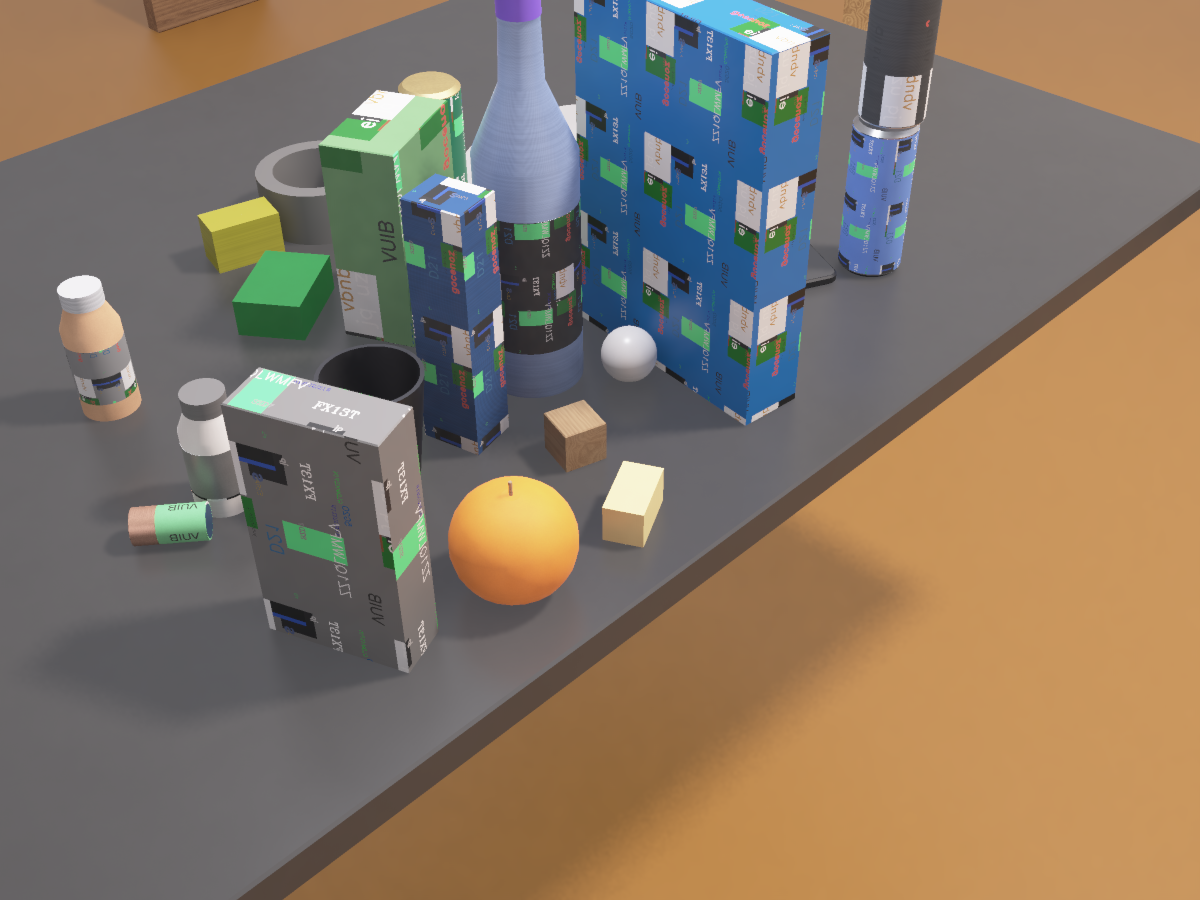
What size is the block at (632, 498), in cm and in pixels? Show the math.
Physical size ~ 5.7 cm
Edge pixels: (624, 543), (640, 464)
Apparent size = sqrt((640 - 624)**2 + (543 - 464)**2) = 81 px
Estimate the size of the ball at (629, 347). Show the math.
Physical size ~ 4.1 cm
Edge pixels: (629, 326), (629, 381)
Apparent size = 381 - 326 = 55 px
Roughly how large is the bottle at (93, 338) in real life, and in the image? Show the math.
Physical size ~ 10.9 cm
Edge pixels: (76, 277), (116, 419)
Apparent size = sqrt((116 - 76)**2 + (419 - 277)**2) = 148 px
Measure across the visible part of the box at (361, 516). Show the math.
Physical size ~ 10.8 cm
Edge pixels: (248, 529), (424, 509)
Apparent size = sqrt((424 - 248)**2 + (529 - 509)**2) = 177 px
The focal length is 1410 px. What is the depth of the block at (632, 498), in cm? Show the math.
Distance from the camera = focal length * physical size / apparent size = 1410 * 5.7 / 81 = 99.2 cm
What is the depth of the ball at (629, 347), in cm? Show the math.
Distance from the camera = focal length * physical size / apparent size = 1410 * 4.1 / 55 = 105.1 cm
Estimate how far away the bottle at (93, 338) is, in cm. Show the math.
Distance from the camera = focal length * physical size / apparent size = 1410 * 10.9 / 148 = 103.8 cm
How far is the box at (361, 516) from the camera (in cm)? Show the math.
Distance from the camera = focal length * physical size / apparent size = 1410 * 10.8 / 177 = 86.0 cm
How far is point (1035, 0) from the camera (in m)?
3.438
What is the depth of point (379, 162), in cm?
102.2
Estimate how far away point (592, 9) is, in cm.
97.6
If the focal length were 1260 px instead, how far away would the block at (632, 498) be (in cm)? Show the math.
Distance from the camera = focal length * physical size / apparent size = 1260 * 5.7 / 81 = 88.7 cm
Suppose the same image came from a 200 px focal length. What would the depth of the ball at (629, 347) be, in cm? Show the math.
Distance from the camera = focal length * physical size / apparent size = 200 * 4.1 / 55 = 14.9 cm
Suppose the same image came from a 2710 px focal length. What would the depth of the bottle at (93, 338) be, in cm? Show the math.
Distance from the camera = focal length * physical size / apparent size = 2710 * 10.9 / 148 = 199.6 cm
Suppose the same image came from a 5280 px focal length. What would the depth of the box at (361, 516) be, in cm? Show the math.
Distance from the camera = focal length * physical size / apparent size = 5280 * 10.8 / 177 = 322.2 cm
